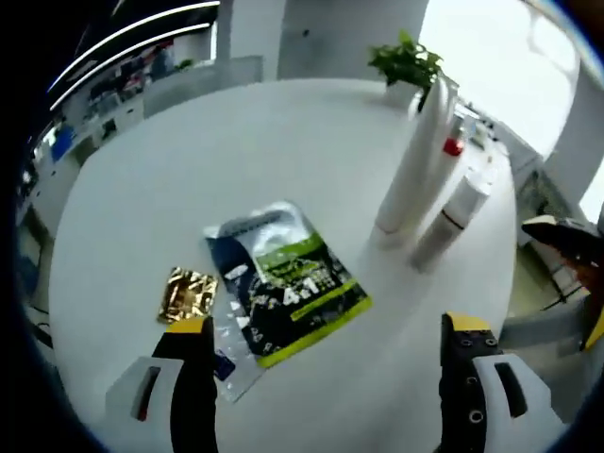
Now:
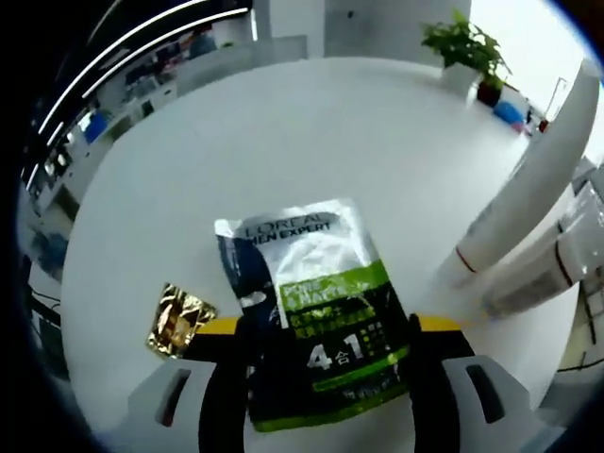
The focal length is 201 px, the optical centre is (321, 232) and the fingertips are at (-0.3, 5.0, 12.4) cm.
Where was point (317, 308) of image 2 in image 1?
[282, 266]
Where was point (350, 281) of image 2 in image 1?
[300, 248]
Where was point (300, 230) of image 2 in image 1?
[261, 223]
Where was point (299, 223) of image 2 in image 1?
[260, 219]
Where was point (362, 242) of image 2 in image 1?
[303, 224]
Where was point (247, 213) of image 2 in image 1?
[224, 217]
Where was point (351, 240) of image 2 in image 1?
[296, 224]
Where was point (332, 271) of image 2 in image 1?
[287, 244]
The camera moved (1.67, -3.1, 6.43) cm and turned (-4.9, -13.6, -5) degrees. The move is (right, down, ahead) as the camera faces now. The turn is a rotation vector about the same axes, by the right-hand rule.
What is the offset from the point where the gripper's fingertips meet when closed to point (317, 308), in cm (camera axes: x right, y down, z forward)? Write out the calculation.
Same point in image 1: (282, 266)
Lens distortion: small
Corrected for the turn = (282, 266) rotated by (4.9, 13.6, 5) degrees = (328, 247)
Parallax in y = 247 - 308 = -61 px
Pixels from centre = 247 - 232 = 15 px
Depth = (focal length * move down - pixels from centre * move ahead) / parallax = (201 * (-3.1) - 15 * 6.43) / (-61) = (-623.1 - 96.45) / (-61) = -719.55 / (-61) = 11.8 cm
Right of the camera: about -0.2 cm
Down from the camera: about 4.7 cm
Offset = (right, down, depth) - fingertips = (-0.2, 4.7, 11.8) - (-0.3, 5.0, 12.4) = (0.1, -0.3, -0.6) cm
Between the fingers? yes
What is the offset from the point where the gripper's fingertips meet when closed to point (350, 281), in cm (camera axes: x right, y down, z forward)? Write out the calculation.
Same point in image 1: (300, 248)
Lens distortion: small
Corrected for the turn = (300, 248) rotated by (4.9, 13.6, 5) degrees = (347, 231)
Parallax in y = 231 - 281 = -50 px
Pixels from centre = 231 - 232 = -1 px
Depth = (focal length * move down - pixels from centre * move ahead) / parallax = (201 * (-3.1) - (-1) * 6.43) / (-50) = (-623.1 - (-6.43)) / (-50) = -616.67 / (-50) = 12.3 cm
Right of the camera = (x - centre x) * depth / focal length = (350 - 321) * 12.3 / 201 = 1.8 cm
Down from the camera = (y - centre y) * depth / focal length = (281 - 232) * 12.3 / 201 = 3.0 cm
Offset = (right, down, depth) - fingertips = (1.8, 3.0, 12.3) - (-0.3, 5.0, 12.4) = (2.1, -2.0, -0.1) cm
Between the fingers? no
